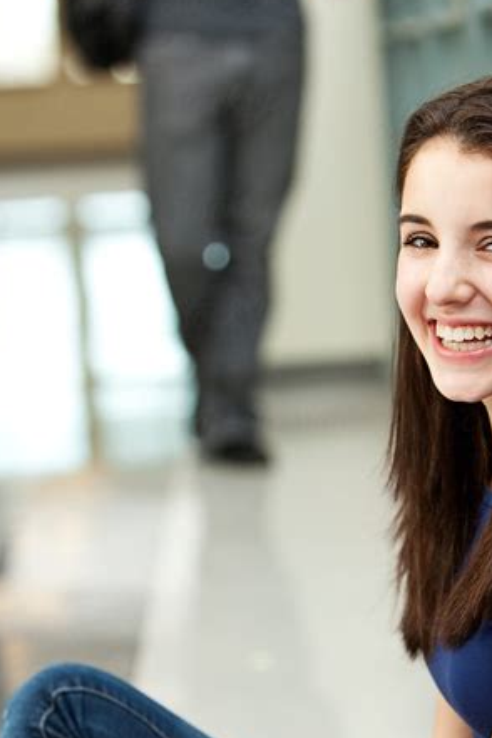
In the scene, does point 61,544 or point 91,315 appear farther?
point 91,315

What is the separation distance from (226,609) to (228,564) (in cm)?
46

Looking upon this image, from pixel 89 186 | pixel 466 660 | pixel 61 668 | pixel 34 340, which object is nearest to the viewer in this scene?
pixel 466 660

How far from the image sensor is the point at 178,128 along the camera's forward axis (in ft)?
21.2

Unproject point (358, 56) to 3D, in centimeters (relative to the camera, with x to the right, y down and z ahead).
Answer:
(30, -83, 786)

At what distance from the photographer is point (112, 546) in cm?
546

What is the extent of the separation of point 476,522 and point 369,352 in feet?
19.8

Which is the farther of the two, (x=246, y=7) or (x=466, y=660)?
(x=246, y=7)

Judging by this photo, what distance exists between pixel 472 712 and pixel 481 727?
0.06 feet

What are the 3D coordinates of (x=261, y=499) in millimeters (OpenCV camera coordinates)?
(32, 263, 5945)

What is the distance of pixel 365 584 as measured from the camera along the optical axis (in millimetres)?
4872

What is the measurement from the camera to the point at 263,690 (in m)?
4.05

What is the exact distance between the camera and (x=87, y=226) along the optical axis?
13060mm

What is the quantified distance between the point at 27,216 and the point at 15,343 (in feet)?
14.4

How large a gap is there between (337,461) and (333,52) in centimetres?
177

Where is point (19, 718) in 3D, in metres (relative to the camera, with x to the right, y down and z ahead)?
(-0.18, 0.27, 2.30)

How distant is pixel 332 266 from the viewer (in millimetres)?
8081

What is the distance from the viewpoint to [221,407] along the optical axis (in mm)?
6591

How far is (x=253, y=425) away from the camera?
6595 millimetres

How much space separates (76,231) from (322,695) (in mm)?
8966

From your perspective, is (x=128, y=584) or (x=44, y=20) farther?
(x=44, y=20)

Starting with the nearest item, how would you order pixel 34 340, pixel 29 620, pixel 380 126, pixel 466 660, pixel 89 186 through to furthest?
pixel 466 660
pixel 29 620
pixel 380 126
pixel 34 340
pixel 89 186

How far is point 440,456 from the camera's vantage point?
214cm
